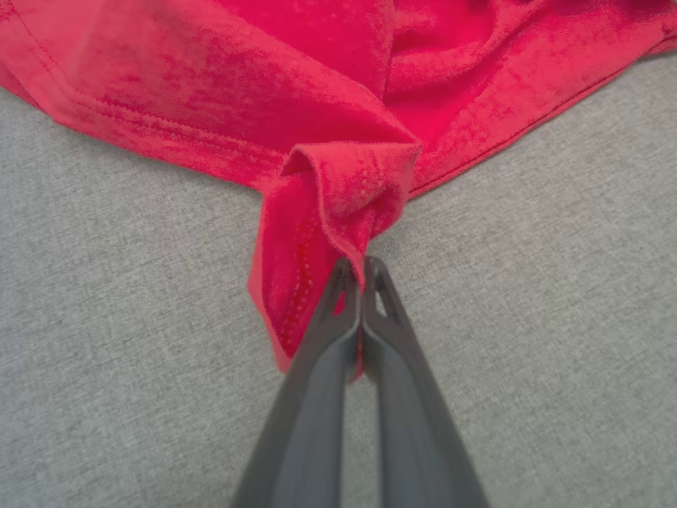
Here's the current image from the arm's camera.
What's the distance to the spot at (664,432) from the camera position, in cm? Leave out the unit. 12.6
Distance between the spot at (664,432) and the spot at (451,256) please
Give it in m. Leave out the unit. 0.096
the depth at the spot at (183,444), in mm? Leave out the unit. 122
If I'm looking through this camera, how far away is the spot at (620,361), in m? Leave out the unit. 0.130
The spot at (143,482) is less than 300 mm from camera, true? yes
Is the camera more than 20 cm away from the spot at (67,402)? no
